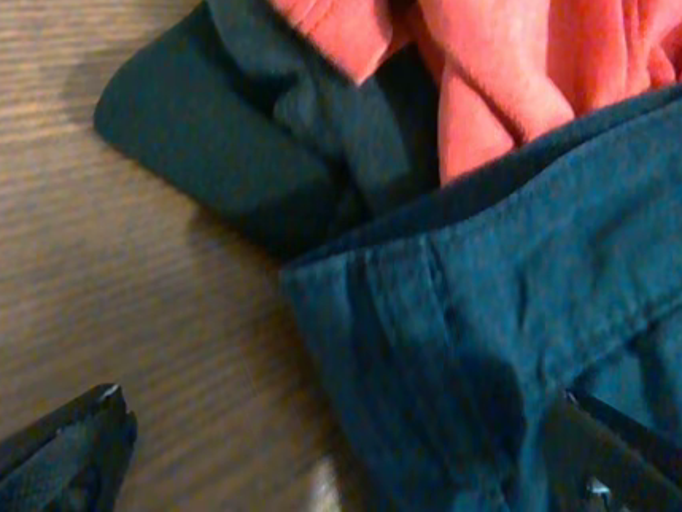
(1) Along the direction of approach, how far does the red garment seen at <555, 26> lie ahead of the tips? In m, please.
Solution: 0.067 metres along the approach axis.
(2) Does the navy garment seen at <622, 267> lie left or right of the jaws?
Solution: For the navy garment seen at <622, 267>, it's right.
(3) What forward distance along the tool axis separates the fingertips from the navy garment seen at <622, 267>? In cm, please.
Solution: Around 2.5 centimetres to go.
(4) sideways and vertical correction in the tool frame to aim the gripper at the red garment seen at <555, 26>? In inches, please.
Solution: It's 2.2 inches to the right and 2.5 inches up in the gripper's frame.
